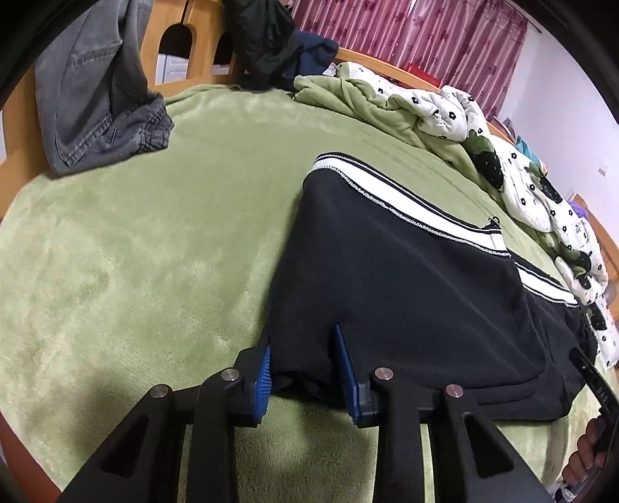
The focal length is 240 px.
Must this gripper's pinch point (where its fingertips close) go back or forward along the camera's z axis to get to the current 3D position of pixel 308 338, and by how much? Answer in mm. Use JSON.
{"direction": "back", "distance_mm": 21}

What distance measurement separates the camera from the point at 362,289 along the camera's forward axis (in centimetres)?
14.9

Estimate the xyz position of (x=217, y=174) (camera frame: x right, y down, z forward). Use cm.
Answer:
(-9.3, -10.1, 22.6)

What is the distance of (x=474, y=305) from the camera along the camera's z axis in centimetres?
17.5

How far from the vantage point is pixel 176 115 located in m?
0.34

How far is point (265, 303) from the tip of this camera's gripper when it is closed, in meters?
0.03

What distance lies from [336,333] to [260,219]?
0.12 metres

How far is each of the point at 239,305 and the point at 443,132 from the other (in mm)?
765

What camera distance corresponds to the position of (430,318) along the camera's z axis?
0.15 metres

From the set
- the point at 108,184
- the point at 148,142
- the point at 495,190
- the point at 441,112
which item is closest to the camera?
the point at 108,184

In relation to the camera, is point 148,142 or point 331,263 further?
point 148,142

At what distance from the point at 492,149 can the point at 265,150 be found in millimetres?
751

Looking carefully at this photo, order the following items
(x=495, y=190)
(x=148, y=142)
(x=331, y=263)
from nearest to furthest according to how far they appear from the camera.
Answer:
(x=331, y=263), (x=148, y=142), (x=495, y=190)

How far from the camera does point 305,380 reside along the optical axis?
10.0 cm

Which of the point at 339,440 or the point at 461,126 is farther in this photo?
the point at 461,126

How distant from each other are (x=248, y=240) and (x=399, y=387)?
0.14 m

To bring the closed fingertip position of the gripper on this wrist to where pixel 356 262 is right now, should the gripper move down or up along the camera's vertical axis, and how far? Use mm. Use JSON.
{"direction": "up", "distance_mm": 40}

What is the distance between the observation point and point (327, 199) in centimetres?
18.2

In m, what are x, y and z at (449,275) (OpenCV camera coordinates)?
(0.132, 0.005, 0.190)

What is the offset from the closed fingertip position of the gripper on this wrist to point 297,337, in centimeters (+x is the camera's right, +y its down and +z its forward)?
(-0.3, -0.3, -2.2)

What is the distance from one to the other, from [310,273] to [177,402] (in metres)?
0.10

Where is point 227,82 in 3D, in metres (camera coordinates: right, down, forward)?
(-0.260, -0.626, 0.585)

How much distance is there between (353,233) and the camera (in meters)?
0.18

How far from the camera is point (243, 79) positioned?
59.2 cm

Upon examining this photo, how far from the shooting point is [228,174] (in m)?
0.23

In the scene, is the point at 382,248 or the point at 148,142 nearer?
the point at 382,248
